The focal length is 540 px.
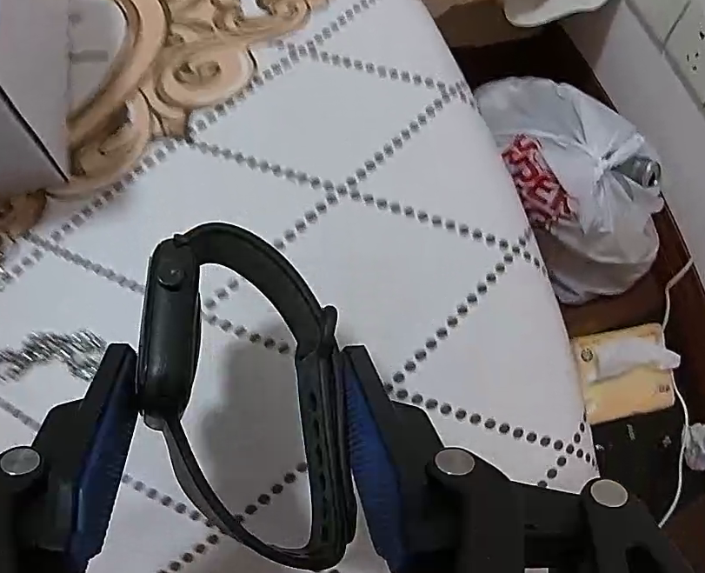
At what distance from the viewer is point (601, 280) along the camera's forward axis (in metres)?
0.589

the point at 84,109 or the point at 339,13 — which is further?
the point at 339,13

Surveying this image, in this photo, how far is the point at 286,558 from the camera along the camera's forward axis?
123 mm

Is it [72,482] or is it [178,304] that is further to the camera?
[178,304]

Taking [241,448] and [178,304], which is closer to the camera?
[178,304]

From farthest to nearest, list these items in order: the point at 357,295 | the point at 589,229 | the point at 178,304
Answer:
the point at 589,229 > the point at 357,295 > the point at 178,304

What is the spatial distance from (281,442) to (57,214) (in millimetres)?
113

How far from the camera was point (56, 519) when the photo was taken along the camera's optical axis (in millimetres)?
62

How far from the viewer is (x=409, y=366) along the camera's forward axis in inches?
6.36

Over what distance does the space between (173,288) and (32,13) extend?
13.4cm

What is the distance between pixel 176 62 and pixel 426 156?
108 mm

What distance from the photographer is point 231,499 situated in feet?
0.476

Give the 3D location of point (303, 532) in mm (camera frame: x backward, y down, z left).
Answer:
(-143, 71, 11)

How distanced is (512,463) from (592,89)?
0.682 metres

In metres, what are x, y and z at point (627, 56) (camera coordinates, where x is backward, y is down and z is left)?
(-0.584, -0.275, -0.372)

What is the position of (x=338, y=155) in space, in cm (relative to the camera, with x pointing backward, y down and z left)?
(-18.5, -4.6, 0.4)

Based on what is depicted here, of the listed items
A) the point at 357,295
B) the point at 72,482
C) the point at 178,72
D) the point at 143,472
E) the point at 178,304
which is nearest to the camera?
the point at 72,482

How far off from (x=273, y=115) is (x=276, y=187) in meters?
0.031

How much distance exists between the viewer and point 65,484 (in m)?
0.066

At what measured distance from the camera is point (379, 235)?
0.575ft

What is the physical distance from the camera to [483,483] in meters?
0.076

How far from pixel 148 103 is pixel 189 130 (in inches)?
0.94

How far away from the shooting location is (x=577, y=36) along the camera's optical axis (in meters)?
0.668
